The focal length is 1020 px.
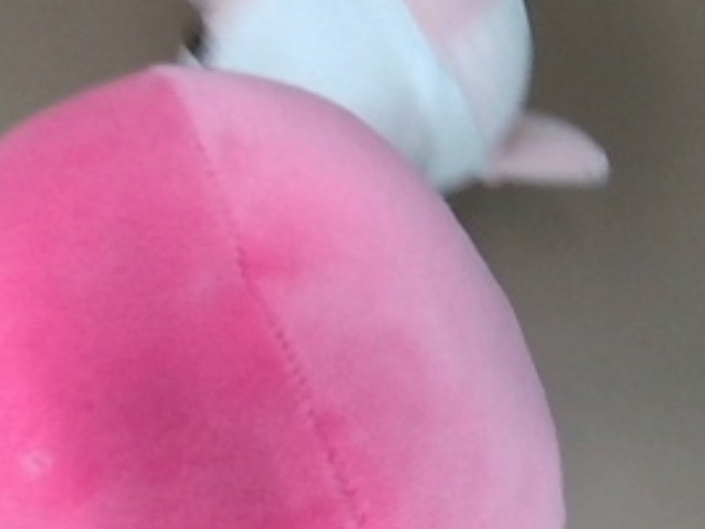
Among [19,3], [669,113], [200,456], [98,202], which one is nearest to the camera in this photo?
[200,456]

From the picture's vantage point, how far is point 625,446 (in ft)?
1.871

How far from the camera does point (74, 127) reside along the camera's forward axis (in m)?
0.198

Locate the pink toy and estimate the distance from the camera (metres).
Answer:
[218,417], 0.163 metres

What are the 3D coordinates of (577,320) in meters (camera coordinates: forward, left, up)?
(0.530, -0.117, -0.030)

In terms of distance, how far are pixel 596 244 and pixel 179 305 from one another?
37.6 centimetres

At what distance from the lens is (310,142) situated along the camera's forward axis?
19.6cm

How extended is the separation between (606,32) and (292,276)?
1.132ft

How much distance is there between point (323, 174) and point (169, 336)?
4.3 centimetres

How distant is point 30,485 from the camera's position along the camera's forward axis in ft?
0.546

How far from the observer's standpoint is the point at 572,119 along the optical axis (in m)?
0.488

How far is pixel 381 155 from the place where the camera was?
0.204 m

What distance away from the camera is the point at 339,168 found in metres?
0.193

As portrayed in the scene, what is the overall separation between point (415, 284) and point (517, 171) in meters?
0.155

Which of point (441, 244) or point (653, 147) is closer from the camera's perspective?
point (441, 244)

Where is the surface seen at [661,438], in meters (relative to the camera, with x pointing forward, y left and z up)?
(0.575, -0.177, -0.100)

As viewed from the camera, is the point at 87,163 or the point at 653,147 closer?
the point at 87,163

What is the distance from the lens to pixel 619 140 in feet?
1.634
